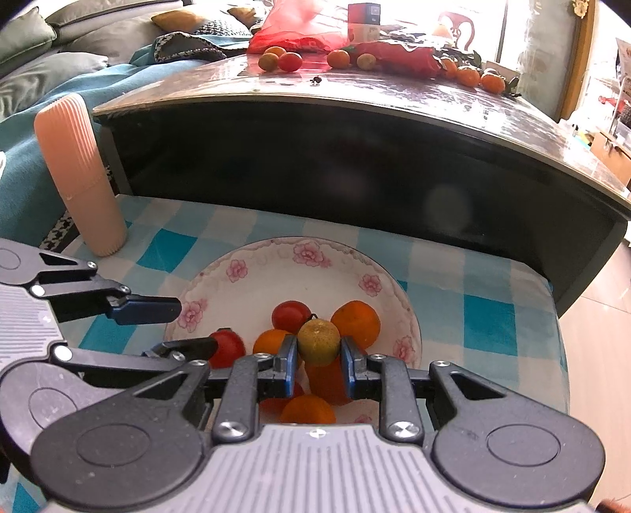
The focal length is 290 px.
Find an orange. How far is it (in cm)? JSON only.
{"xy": [355, 319], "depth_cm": 19.4}
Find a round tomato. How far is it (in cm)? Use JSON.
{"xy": [231, 348], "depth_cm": 18.8}
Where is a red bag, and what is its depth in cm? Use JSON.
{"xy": [296, 25], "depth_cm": 47.1}
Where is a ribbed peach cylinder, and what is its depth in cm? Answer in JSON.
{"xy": [90, 205], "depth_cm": 23.2}
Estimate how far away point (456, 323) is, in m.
0.23
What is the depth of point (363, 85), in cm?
24.4
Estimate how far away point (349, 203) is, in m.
0.28
